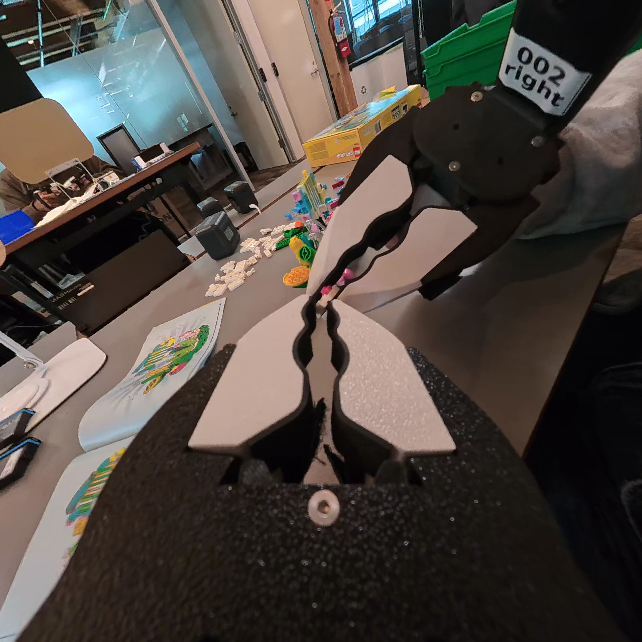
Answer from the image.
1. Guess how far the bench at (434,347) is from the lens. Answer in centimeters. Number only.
20.2
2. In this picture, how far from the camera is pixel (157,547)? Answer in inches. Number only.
1.7
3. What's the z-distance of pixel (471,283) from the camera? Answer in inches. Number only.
9.2
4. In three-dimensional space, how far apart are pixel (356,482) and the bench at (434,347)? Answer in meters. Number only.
0.108
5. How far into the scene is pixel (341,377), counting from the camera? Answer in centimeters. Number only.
8.3
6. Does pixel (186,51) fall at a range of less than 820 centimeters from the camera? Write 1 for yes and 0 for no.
1
